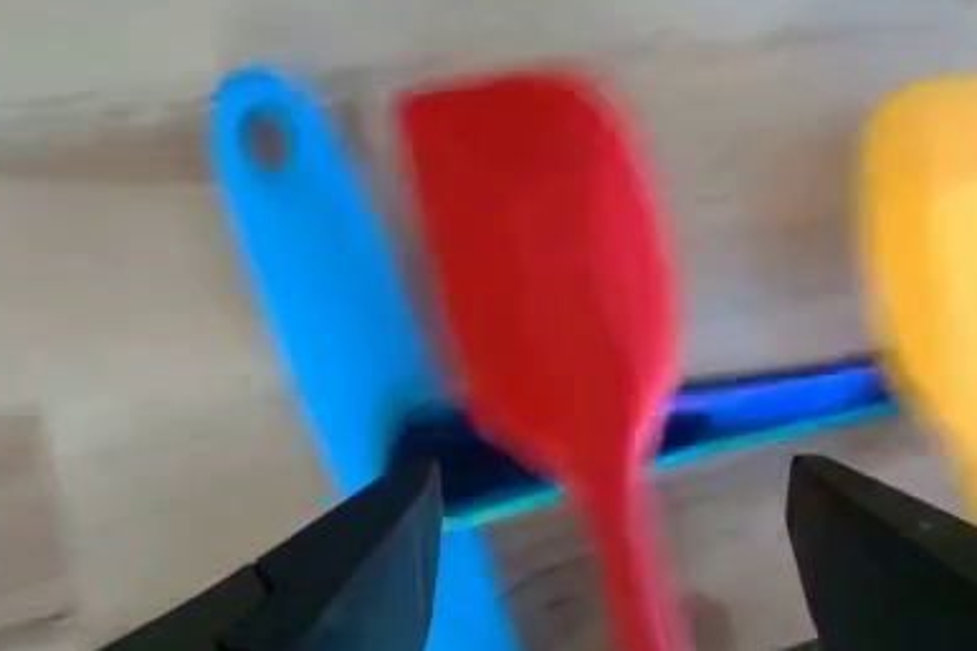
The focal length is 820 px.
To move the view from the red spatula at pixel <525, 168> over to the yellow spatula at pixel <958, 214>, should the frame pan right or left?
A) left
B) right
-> B
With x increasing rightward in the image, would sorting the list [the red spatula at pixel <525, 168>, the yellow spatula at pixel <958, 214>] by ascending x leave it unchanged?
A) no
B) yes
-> B
